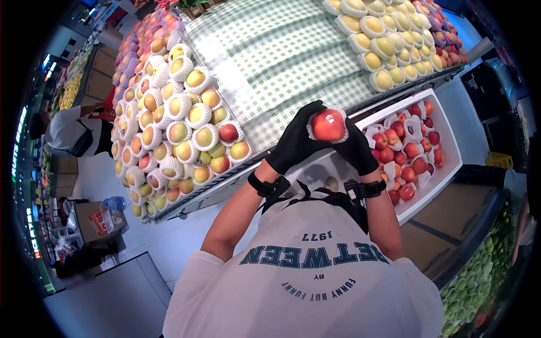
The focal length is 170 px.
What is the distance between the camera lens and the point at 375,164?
36.8cm

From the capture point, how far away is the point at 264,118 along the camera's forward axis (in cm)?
60.8

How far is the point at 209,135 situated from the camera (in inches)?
19.73

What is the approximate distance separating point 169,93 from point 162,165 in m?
0.251

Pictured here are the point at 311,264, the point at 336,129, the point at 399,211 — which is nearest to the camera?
the point at 311,264

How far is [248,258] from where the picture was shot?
0.847 feet

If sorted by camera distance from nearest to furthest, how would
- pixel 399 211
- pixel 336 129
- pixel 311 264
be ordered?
pixel 311 264
pixel 336 129
pixel 399 211

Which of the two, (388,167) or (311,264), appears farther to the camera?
(388,167)

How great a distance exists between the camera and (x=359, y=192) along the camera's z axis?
40.0 cm

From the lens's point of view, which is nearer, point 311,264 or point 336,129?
point 311,264

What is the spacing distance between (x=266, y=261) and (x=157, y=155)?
56.1 centimetres

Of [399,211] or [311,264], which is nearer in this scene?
[311,264]

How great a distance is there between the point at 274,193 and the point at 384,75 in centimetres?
58.7

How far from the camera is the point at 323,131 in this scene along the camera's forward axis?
34.9cm

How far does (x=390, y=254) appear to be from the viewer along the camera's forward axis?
315 millimetres

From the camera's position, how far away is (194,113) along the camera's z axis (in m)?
0.475

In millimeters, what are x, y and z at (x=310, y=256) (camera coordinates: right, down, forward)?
(53, 128, 257)

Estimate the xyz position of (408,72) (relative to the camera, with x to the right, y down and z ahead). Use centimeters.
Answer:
(55.4, -44.4, 48.0)

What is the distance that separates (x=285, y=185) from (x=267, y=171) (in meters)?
0.081

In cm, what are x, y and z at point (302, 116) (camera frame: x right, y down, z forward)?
(5.0, -12.1, 33.4)

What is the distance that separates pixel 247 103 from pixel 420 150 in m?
0.843

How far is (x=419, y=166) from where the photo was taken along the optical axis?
0.622 metres

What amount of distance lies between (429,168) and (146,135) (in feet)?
4.166
